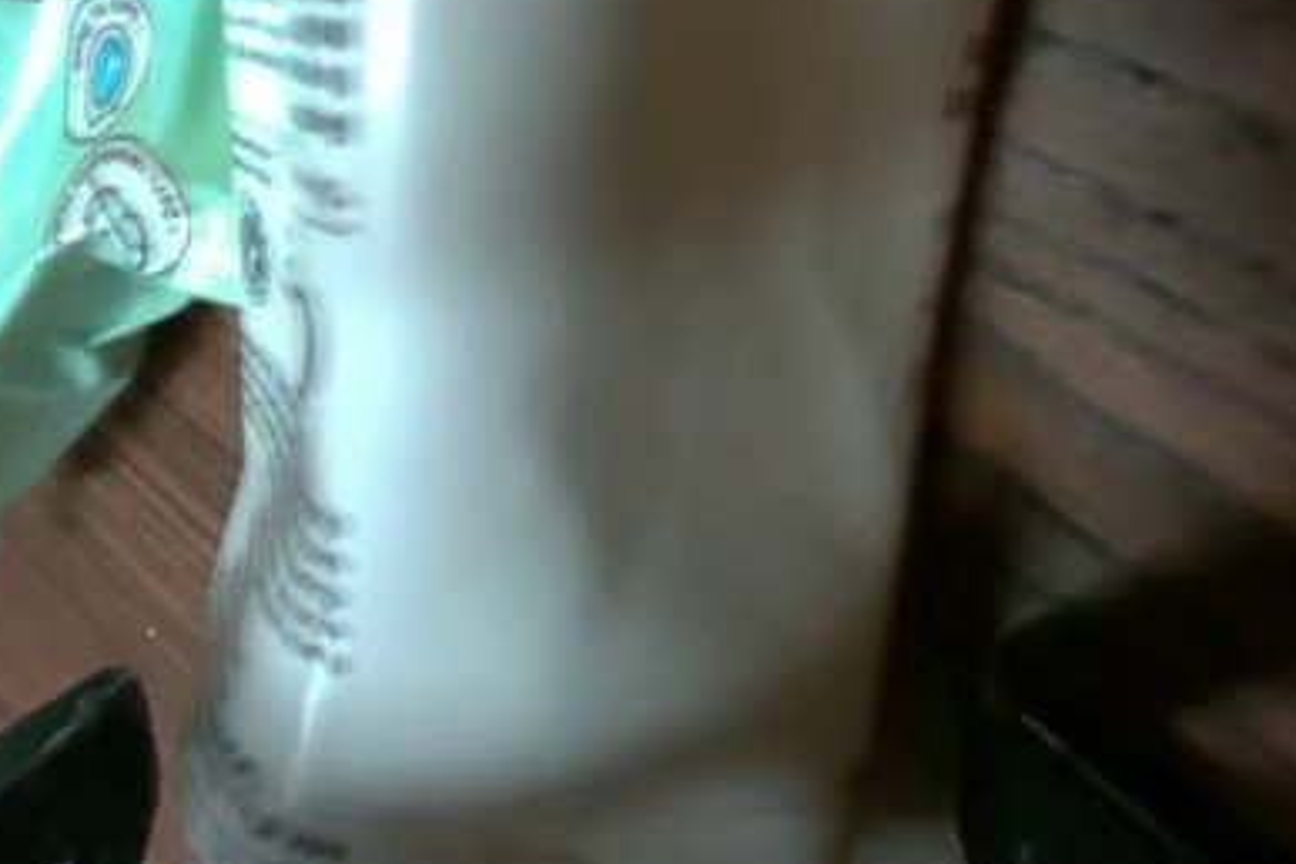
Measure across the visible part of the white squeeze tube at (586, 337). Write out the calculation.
True span: about 5.1 cm
Edge pixels: (244, 330), (927, 344)
Span in pixels = sqrt((927 - 244)^2 + (344 - 330)^2) = 683 px
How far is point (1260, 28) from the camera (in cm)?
7.4
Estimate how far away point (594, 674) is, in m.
0.073
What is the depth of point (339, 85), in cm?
6.3
